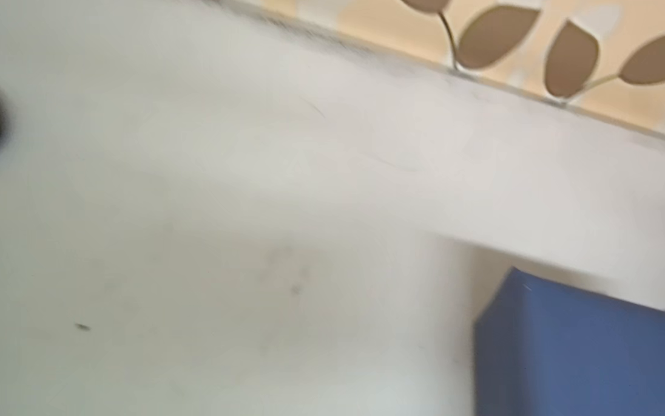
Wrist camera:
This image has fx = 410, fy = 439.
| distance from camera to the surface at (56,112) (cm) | 35 |
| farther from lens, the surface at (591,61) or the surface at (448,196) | surface at (591,61) |
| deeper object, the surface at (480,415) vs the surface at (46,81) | surface at (46,81) |
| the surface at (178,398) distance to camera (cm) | 26 |
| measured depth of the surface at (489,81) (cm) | 49 |
